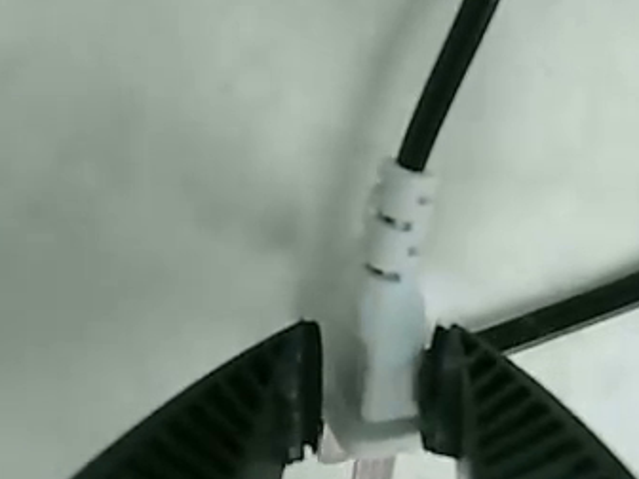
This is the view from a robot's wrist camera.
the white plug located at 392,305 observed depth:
0.124 meters.
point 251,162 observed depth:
0.132 meters.
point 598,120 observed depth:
0.125 meters.
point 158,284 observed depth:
0.144 meters.
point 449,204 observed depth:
0.133 meters.
